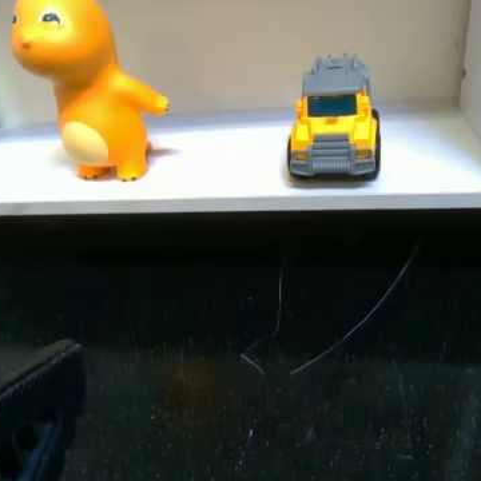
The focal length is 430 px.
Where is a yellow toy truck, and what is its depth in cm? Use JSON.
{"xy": [334, 142], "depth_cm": 28.1}
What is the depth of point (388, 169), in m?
0.32
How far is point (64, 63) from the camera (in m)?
0.29
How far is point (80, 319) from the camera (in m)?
0.36
